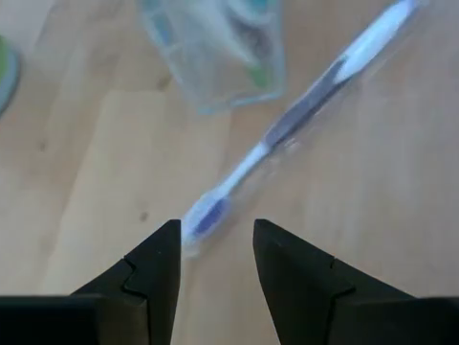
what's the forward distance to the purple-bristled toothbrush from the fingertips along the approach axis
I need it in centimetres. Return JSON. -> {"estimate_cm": 5.4}
